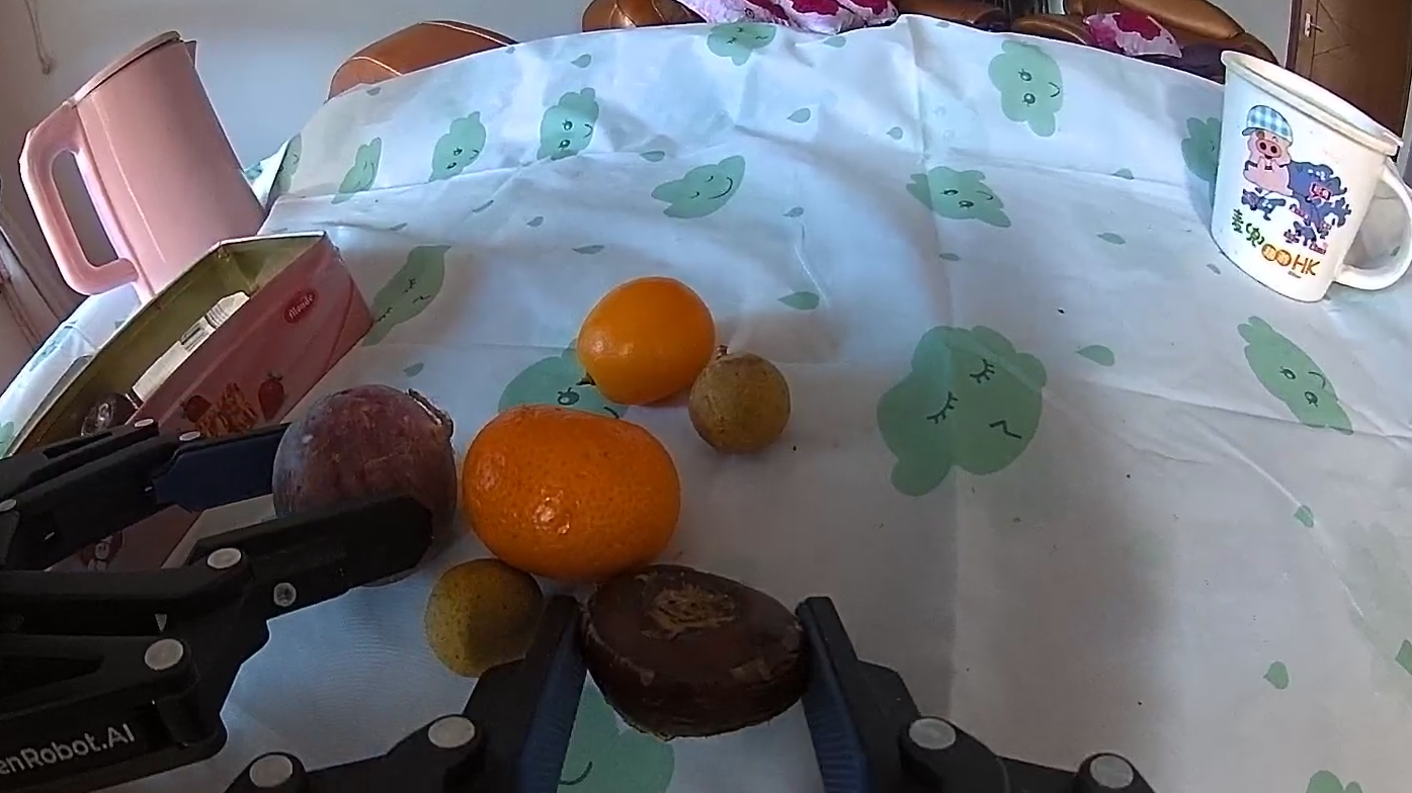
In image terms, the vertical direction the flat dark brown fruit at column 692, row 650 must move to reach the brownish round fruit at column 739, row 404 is up.
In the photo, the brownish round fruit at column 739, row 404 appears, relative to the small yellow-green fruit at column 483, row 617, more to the right.
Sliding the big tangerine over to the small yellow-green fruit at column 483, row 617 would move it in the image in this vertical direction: down.
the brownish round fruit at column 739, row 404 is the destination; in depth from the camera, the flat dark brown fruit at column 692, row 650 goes farther
